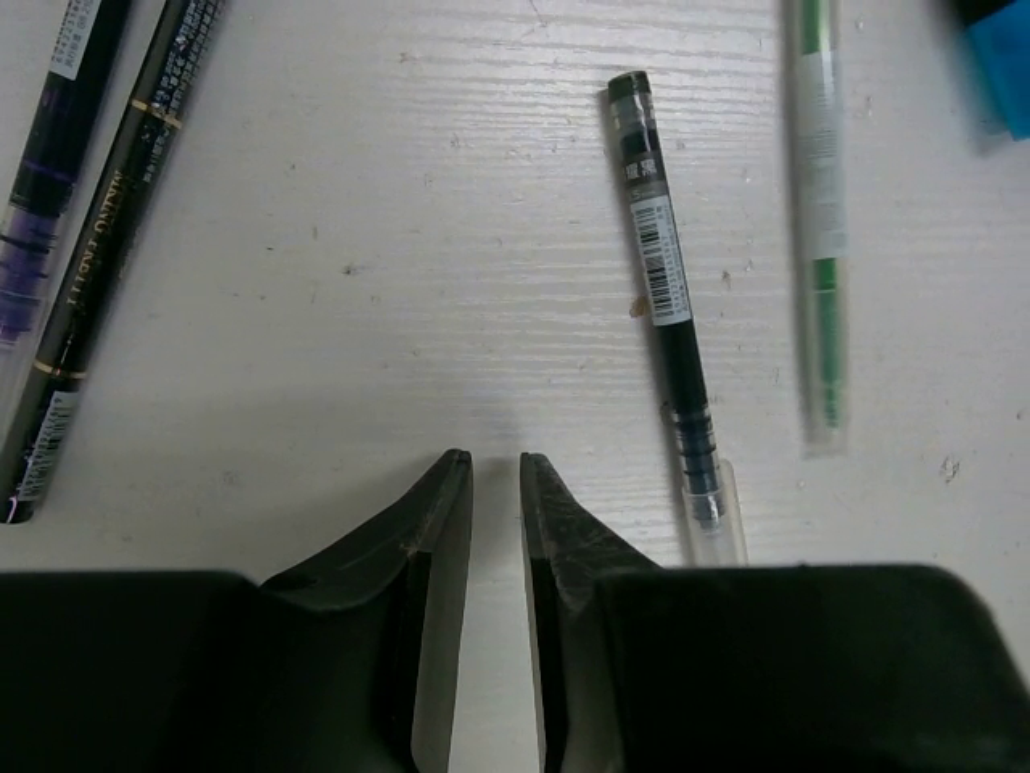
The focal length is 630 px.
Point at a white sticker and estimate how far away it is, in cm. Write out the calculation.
Location: (652, 213)
Opposite edges: (649, 198), (673, 323)
Size in the image = sqrt((673 - 649)^2 + (323 - 198)^2) = 127 px
Real size: about 3.0 cm
Distance = focal length * real size / size in the image = 630 * 3.0 / 127 = 14.9 cm
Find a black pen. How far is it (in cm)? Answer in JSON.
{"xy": [152, 121], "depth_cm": 12.8}
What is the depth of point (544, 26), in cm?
14.3
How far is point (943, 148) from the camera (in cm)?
16.6
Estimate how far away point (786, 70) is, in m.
0.155
